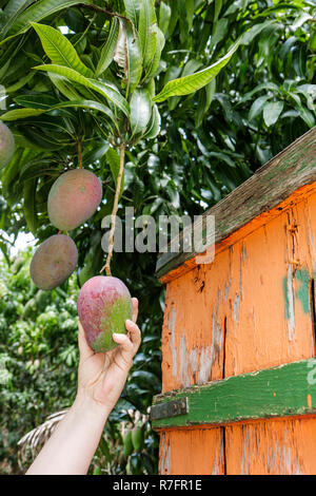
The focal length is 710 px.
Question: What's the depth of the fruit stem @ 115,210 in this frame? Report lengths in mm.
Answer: Close to 1033 mm.

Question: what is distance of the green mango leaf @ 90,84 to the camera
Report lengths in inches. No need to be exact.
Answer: Somewhere near 41 in.

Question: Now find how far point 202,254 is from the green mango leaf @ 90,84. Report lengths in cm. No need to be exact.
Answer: Close to 46 cm.

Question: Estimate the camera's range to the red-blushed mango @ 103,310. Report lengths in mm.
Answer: Depth: 1052 mm.

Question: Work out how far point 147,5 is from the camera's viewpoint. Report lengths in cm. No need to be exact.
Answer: Roughly 112 cm.

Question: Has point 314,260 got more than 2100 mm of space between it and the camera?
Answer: nope

